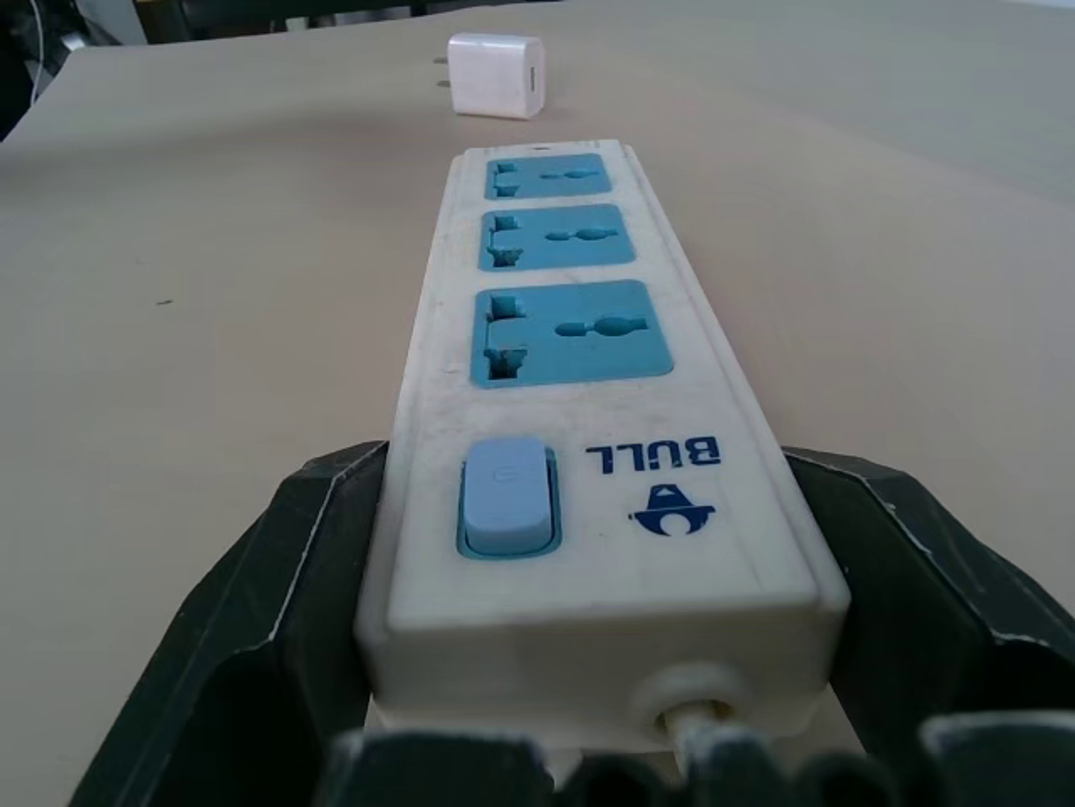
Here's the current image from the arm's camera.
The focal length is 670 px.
Edge to edge, the white charger at pixel (496,76) spans 5 centimeters.
